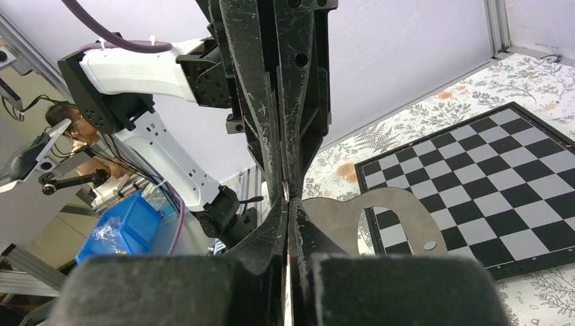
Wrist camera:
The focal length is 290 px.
The nearer to the camera, of pixel (431, 39) and pixel (506, 236), is pixel (506, 236).
Measured from the camera, pixel (125, 35) is 27.3in away.
Pixel (451, 201) has a depth from the camera of 17.6in.
Weighing pixel (456, 254) against pixel (437, 17) for camera distance, the nearer is pixel (456, 254).
From where the picture was taken, pixel (43, 305) is about 91.1in away.
The distance from pixel (506, 236) to pixel (125, 35) is 33.2in.
